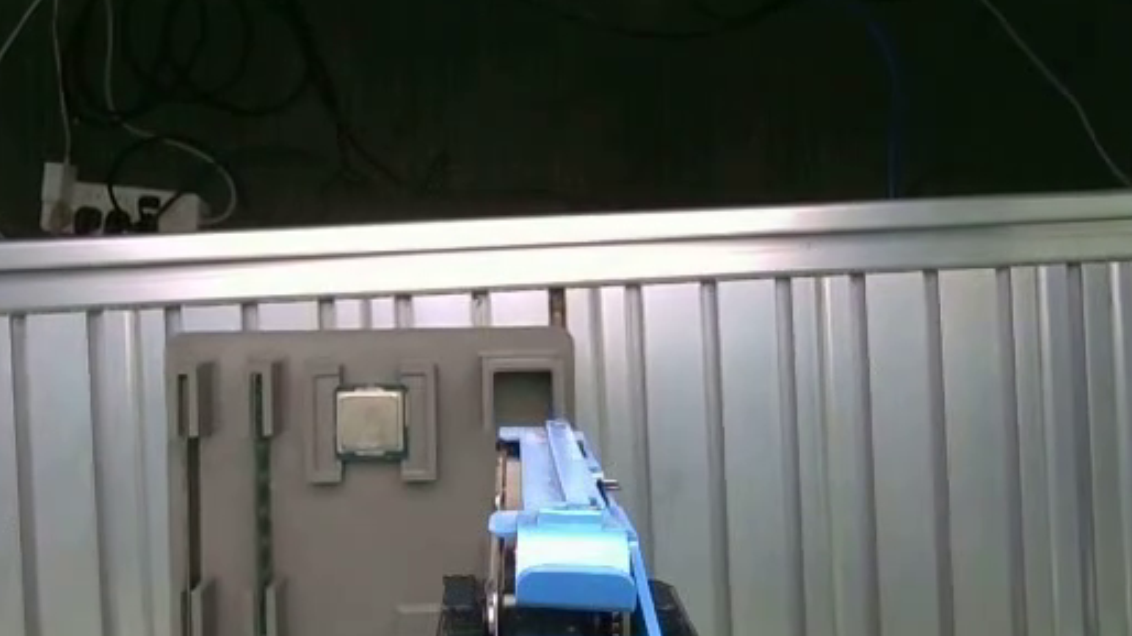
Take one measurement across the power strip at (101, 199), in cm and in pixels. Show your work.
Actual span ~ 21.9 cm
Endpoints: (42, 199), (199, 199)
Apparent span = 199 - 42 = 157 px
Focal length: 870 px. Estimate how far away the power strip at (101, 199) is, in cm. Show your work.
Depth = focal length * actual span / apparent span = 870 * 21.9 / 157 = 121.4 cm
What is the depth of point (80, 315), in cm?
44.8
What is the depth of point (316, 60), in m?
1.286
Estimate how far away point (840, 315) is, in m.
0.461
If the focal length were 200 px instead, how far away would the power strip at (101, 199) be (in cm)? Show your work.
Depth = focal length * actual span / apparent span = 200 * 21.9 / 157 = 27.9 cm
